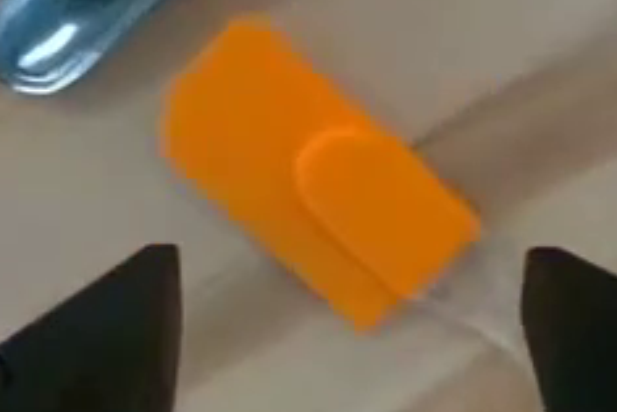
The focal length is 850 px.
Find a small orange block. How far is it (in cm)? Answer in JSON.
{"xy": [311, 190], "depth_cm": 15.4}
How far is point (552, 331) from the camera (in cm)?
9.7
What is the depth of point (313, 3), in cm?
15.2
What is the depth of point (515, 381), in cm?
17.1
